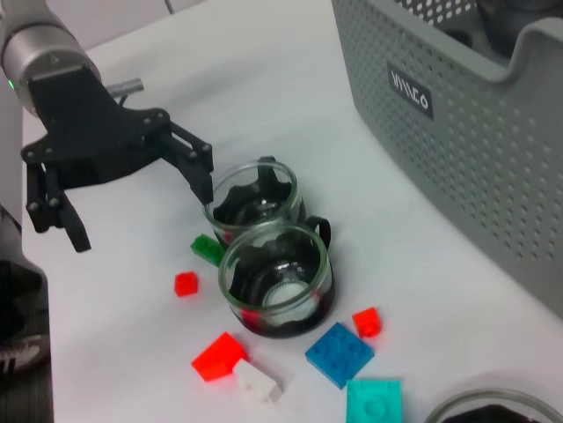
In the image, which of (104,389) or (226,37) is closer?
(104,389)

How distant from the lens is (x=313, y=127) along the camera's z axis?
0.520m

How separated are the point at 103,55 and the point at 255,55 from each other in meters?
0.252

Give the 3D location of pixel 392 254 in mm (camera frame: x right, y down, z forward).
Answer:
(78, 29, 392)

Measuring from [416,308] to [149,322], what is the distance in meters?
0.200

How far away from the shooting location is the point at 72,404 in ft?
1.245

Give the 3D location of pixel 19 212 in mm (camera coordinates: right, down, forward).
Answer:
(-462, -2, 930)

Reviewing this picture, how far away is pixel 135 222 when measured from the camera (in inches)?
19.52

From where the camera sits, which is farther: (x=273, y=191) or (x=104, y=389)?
(x=273, y=191)

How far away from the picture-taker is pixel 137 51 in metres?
0.740

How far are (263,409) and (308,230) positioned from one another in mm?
119

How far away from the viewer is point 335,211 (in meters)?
0.436

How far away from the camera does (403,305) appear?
361mm

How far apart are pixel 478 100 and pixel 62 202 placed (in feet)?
0.757

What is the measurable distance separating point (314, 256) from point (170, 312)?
125 millimetres

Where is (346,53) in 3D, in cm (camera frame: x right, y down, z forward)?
(5.0, -13.7, 45.6)

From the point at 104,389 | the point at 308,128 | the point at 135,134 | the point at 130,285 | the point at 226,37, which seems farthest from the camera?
the point at 226,37

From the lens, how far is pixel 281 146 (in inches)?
20.20

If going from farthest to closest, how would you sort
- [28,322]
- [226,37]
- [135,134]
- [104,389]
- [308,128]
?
[28,322], [226,37], [308,128], [104,389], [135,134]

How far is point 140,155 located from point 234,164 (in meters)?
0.185

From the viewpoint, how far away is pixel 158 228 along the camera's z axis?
481 mm

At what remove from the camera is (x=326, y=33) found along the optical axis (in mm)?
638

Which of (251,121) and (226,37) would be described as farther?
(226,37)
